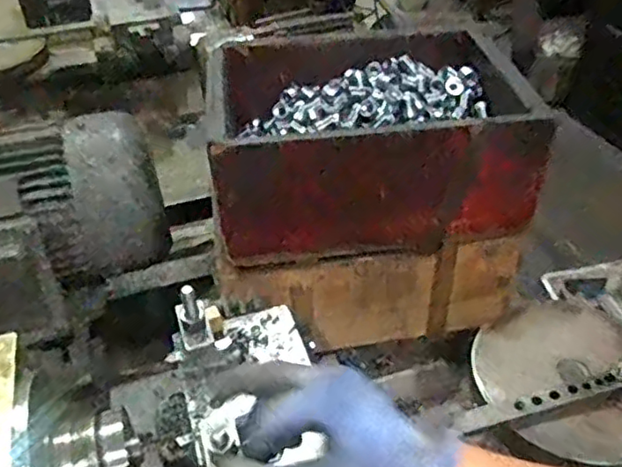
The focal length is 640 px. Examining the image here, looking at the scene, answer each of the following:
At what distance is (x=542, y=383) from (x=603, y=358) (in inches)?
2.97

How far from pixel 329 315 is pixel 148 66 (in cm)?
72.9

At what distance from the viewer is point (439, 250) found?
0.740m

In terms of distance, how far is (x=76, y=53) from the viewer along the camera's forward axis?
1276 mm

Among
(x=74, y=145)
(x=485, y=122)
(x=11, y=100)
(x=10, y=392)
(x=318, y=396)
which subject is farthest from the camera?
(x=11, y=100)

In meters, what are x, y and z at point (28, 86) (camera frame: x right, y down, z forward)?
(-0.579, -0.301, 1.312)

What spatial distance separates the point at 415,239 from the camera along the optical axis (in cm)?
73.3

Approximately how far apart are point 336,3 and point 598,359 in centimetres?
99.8

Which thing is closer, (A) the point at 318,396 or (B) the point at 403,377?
(A) the point at 318,396

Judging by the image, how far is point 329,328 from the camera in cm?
78.0

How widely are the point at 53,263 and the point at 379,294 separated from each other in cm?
36.9

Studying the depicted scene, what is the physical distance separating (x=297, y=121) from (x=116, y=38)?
0.616m

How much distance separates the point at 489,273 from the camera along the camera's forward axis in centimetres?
76.2

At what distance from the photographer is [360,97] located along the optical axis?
29.71 inches

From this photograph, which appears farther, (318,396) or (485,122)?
(485,122)

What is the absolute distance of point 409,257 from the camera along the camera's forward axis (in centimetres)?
74.3

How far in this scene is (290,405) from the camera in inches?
14.30

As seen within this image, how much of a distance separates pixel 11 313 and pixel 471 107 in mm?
559

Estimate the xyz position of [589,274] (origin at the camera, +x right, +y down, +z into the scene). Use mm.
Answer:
(380, 56, 874)

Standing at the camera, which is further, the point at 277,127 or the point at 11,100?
the point at 11,100

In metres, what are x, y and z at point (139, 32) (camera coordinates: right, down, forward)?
(-0.311, -0.365, 1.161)

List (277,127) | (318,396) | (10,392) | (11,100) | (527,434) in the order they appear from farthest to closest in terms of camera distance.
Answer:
(11,100), (277,127), (527,434), (10,392), (318,396)

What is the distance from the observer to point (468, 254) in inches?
29.45
